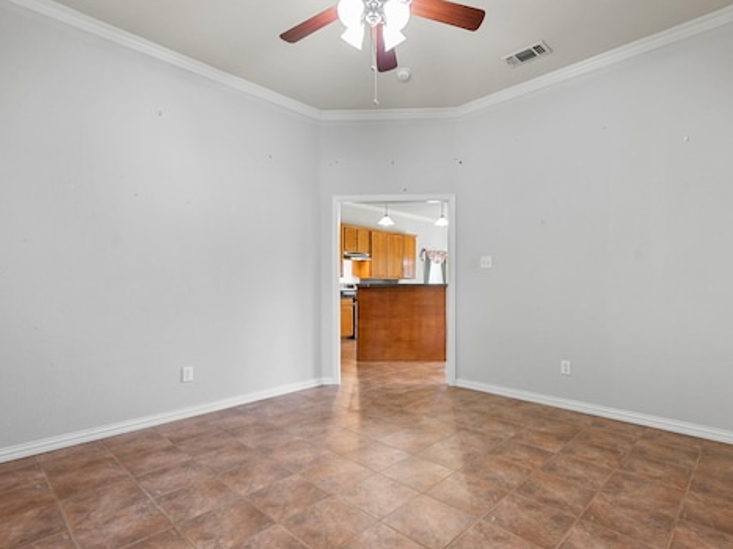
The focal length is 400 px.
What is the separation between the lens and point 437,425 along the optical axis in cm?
301

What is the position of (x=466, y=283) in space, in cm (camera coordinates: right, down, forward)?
(105, 10, 413)

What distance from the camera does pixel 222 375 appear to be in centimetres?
348

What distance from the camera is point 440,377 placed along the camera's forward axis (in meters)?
4.58

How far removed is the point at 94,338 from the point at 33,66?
1.80 m

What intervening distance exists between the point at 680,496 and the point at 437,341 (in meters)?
3.62

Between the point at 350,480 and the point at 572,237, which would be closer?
the point at 350,480

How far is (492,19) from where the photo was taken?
2815 mm

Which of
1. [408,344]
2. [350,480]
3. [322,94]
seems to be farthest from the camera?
[408,344]

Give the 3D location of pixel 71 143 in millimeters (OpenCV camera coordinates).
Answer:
(-1981, -874, 2757)

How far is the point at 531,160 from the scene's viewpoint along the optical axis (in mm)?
3699

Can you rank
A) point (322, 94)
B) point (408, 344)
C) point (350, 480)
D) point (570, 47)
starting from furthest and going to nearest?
point (408, 344)
point (322, 94)
point (570, 47)
point (350, 480)

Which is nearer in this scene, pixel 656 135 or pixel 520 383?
pixel 656 135

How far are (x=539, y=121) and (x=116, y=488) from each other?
13.6 feet

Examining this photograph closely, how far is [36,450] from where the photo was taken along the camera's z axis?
2.54 m

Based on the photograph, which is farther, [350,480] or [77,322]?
[77,322]

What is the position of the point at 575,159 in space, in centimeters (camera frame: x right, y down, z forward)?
(179, -98, 342)

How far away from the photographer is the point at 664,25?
2863 millimetres

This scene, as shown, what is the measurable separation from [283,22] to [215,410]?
3.06m

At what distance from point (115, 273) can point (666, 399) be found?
4.14 metres

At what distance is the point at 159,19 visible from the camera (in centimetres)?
286

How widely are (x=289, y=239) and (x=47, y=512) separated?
273 cm

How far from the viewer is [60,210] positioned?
2.70 meters
